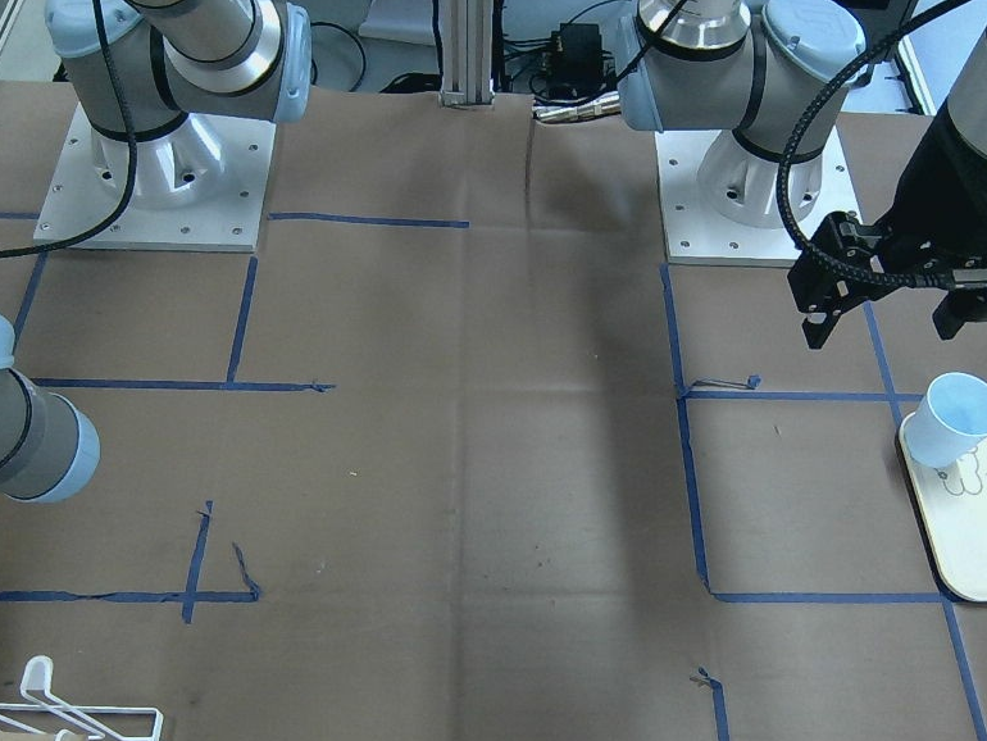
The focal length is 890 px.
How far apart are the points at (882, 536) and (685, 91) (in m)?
0.503
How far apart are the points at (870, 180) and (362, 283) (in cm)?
67.3
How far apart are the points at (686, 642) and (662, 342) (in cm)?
35.7
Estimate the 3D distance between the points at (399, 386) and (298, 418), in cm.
11.3
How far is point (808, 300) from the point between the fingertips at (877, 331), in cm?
9.0
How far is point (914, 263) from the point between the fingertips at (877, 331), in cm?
9.1
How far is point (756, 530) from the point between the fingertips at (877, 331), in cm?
35.2
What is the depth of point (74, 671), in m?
0.800
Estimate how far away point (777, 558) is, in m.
0.891
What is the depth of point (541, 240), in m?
1.089
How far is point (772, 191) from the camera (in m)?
1.060
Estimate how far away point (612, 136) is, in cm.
114.7
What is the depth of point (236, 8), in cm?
80.4
